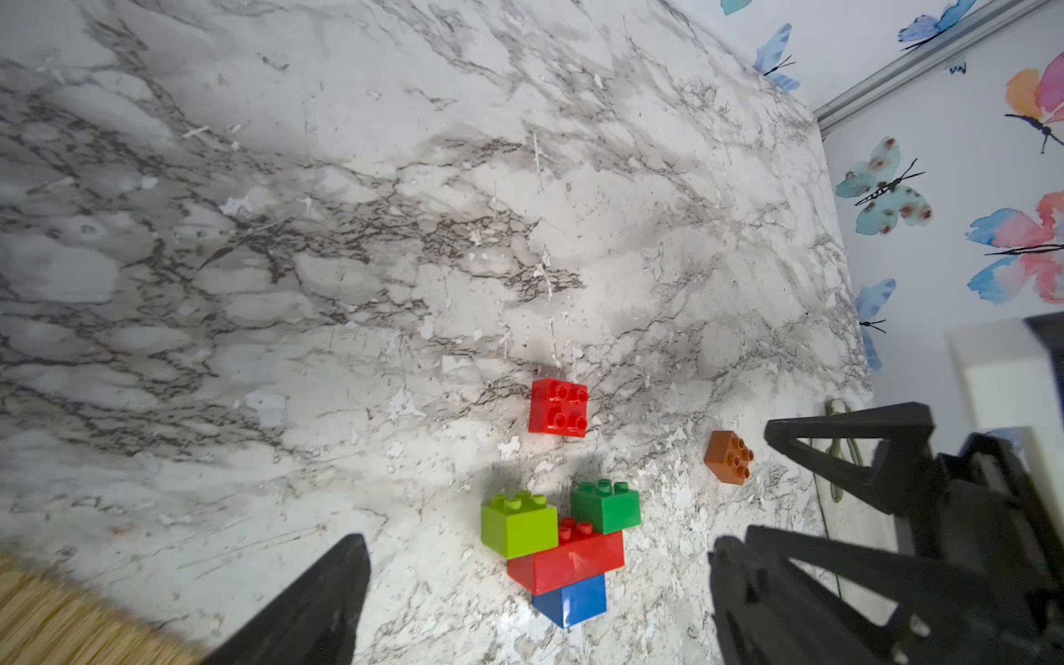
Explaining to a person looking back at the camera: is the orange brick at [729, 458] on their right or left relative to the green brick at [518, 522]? Left.
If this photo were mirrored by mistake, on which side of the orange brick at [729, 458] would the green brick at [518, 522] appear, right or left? Right.
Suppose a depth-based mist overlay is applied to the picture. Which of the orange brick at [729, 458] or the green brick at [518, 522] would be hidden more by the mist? The orange brick.
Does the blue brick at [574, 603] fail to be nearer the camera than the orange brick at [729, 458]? No.
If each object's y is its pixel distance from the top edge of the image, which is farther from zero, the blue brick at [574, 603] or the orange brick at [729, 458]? The blue brick.
